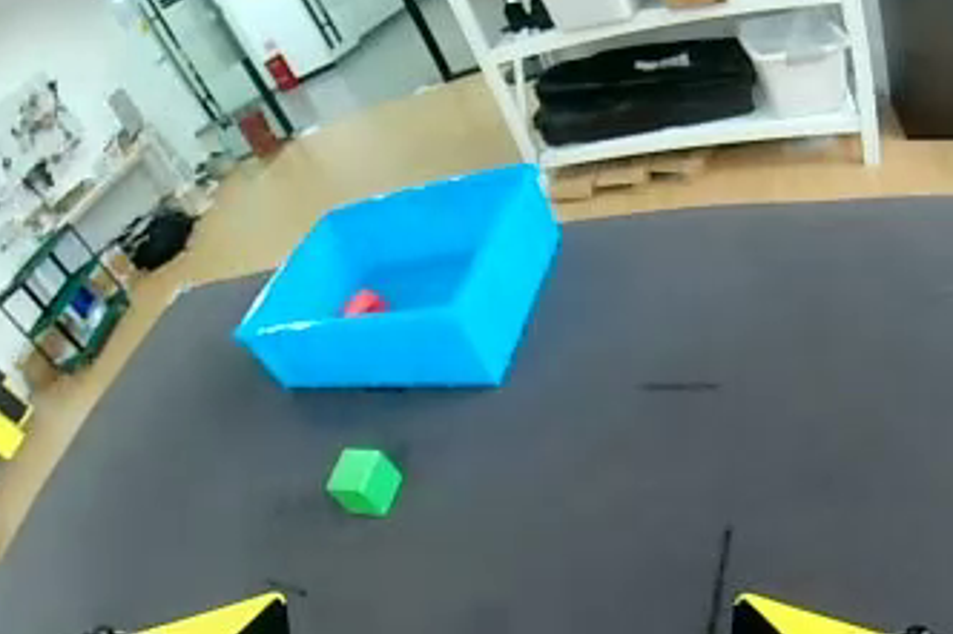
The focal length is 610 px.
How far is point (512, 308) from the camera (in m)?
0.41
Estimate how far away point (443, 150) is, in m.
2.58
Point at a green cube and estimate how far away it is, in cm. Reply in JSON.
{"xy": [365, 480], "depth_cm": 35.3}
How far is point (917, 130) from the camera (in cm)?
149.6
